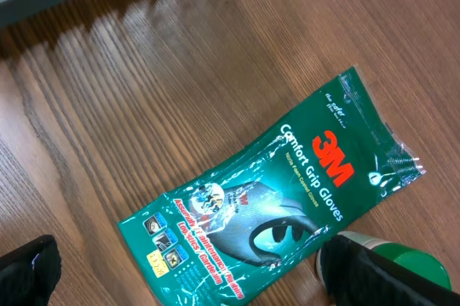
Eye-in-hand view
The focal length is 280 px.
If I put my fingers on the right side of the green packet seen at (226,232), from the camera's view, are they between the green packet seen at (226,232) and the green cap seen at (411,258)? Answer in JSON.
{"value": "yes"}
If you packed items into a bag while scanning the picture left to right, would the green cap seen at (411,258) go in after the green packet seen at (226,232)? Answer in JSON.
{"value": "yes"}
